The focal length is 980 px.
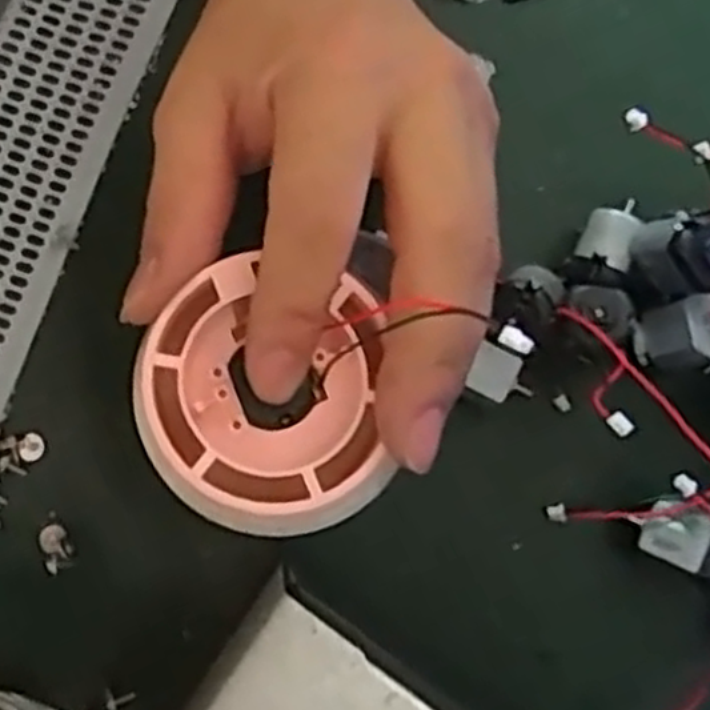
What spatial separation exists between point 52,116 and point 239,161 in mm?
100

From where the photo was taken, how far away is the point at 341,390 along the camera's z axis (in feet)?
0.71

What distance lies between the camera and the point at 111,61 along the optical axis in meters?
0.29

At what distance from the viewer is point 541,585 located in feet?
0.95

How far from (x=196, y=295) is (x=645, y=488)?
0.507 feet

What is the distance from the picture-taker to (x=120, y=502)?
334 millimetres

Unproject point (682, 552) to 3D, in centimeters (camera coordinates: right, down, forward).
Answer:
(8.2, 4.9, 27.7)

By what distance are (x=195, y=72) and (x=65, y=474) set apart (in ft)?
0.54

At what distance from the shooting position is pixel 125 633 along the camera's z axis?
31.6cm

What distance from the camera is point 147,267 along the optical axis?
202 mm

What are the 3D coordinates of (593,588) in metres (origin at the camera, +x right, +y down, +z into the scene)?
(0.064, 0.063, 0.295)

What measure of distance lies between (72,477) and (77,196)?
10.0 centimetres

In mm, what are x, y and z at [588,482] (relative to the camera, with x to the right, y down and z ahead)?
(64, 35, 298)

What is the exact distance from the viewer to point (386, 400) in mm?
201

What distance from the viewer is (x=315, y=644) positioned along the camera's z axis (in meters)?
0.21

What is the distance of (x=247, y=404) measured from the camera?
0.699 feet
